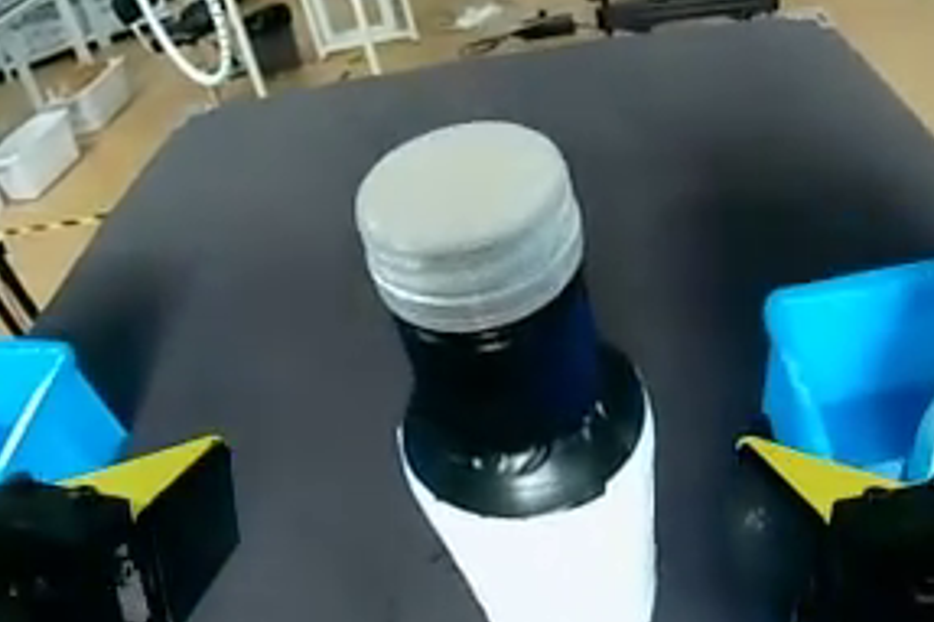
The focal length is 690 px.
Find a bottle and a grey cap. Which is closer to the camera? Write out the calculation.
Bottle: at (525, 434), depth: about 13.7 cm
Grey cap: at (467, 216), depth: about 11.5 cm
Depths: 11.5 < 13.7
Closer: grey cap
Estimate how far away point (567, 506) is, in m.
0.142
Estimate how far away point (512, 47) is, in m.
2.637
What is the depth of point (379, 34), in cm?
296.4
